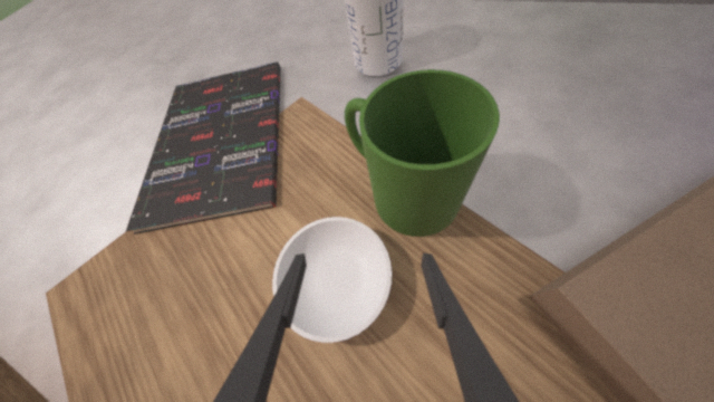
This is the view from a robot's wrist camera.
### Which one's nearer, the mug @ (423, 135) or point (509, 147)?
the mug @ (423, 135)

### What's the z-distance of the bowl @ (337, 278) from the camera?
~21.3 cm

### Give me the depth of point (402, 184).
~15.0 cm

